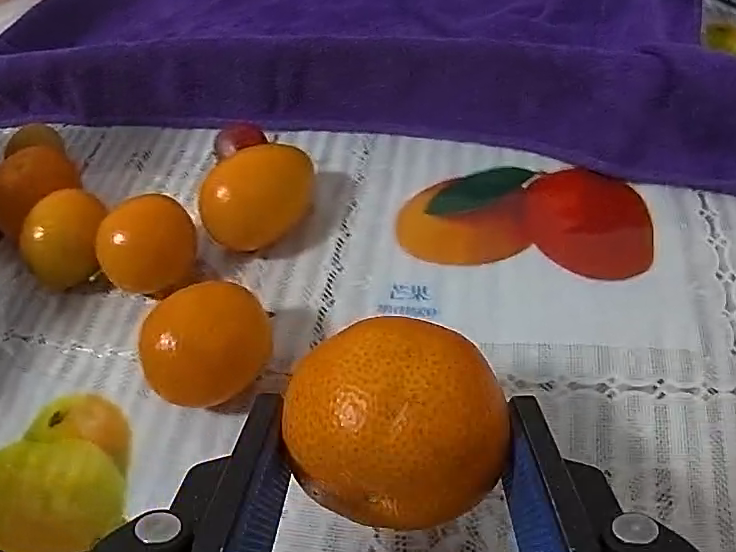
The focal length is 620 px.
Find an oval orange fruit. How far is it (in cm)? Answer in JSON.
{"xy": [397, 433], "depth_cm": 9.6}
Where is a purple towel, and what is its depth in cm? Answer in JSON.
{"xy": [542, 27], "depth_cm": 26.6}
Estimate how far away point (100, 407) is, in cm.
16.1
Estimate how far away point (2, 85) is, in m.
0.26
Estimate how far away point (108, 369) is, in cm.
17.1
